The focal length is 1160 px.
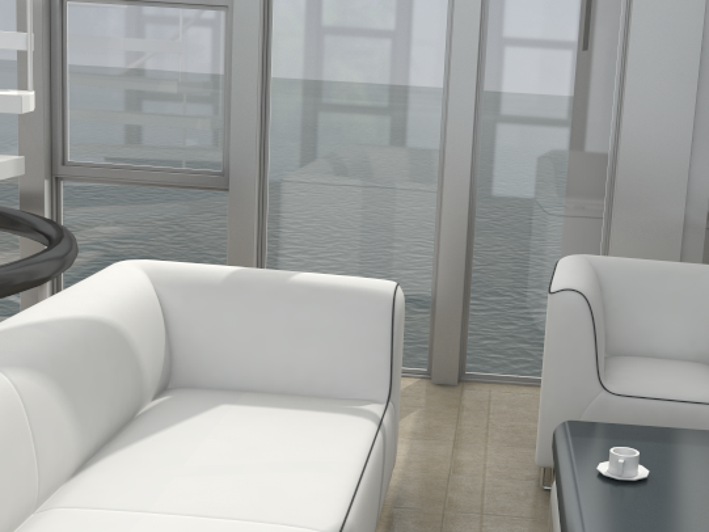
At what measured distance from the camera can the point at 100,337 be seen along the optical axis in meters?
3.09

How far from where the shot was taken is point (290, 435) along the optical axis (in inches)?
124

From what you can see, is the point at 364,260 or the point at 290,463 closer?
the point at 290,463

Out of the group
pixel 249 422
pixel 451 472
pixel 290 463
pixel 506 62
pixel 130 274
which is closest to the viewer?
pixel 290 463

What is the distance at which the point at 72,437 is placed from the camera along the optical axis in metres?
2.82

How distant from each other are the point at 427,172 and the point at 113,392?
2.27 m

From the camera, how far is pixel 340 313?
3.58m

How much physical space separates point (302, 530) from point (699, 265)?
2232 millimetres

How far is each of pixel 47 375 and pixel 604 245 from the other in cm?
288

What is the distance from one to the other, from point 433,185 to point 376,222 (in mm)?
296

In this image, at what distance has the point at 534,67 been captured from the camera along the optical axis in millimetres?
4897

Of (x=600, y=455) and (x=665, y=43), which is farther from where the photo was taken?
(x=665, y=43)

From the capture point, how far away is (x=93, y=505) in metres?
2.65

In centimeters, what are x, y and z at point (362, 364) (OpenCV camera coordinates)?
(3, 30, 356)

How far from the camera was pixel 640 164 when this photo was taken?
15.7 feet

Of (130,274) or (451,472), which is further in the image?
(451,472)

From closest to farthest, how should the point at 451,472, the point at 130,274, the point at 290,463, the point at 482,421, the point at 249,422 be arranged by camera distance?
the point at 290,463
the point at 249,422
the point at 130,274
the point at 451,472
the point at 482,421

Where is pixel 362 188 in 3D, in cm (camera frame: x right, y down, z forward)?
(4, -34, 509)

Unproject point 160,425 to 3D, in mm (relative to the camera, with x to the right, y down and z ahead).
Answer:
(-522, 432, 3202)

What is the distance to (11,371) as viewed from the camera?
2.63 metres

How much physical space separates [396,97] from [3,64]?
1.71 metres

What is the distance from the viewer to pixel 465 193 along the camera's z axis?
193 inches

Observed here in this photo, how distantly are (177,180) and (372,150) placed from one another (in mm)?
861
